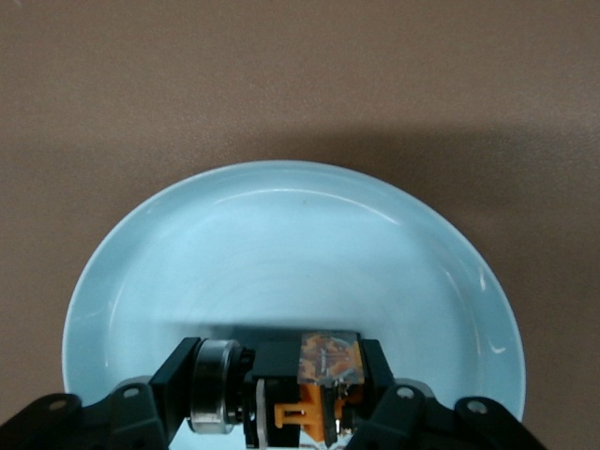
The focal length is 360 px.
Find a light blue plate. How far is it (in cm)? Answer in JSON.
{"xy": [245, 252], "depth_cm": 15.1}
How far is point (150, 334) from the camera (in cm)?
16.2
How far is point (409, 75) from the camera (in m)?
0.137
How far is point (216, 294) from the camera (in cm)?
15.6
